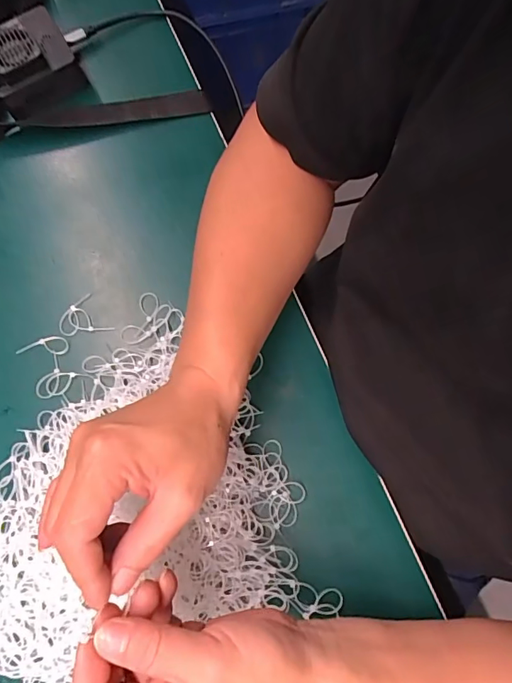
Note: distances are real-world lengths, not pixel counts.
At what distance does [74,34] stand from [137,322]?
0.866 ft

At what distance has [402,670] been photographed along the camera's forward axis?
0.262 meters

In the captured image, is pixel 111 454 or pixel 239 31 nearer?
pixel 111 454

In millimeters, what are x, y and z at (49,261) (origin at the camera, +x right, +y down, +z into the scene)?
(-174, -67, 397)

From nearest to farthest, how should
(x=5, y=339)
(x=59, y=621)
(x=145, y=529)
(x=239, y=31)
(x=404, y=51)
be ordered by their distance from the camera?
(x=404, y=51) → (x=145, y=529) → (x=59, y=621) → (x=5, y=339) → (x=239, y=31)

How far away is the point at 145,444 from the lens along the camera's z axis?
0.800ft

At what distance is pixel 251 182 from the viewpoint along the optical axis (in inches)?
12.93

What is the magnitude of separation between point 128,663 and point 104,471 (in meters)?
0.097

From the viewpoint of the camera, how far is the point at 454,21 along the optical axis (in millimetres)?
191

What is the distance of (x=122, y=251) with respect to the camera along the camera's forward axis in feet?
1.314

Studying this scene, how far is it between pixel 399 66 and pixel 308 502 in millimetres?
283

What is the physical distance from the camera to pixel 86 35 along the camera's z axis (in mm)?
422

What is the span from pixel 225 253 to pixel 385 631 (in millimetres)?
255

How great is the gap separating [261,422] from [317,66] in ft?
0.806

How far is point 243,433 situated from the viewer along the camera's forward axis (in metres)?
0.361

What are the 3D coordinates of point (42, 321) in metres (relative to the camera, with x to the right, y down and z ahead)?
(-0.173, -0.017, 0.383)

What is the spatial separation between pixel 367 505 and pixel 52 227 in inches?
13.46

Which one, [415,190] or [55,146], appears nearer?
[415,190]

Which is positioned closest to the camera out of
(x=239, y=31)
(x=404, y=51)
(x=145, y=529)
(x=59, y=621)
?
(x=404, y=51)

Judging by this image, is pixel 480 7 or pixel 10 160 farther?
pixel 10 160

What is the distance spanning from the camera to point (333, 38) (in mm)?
272

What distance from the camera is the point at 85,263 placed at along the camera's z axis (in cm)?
39.7

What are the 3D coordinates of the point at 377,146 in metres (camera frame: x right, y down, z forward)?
(0.071, -0.113, 0.275)
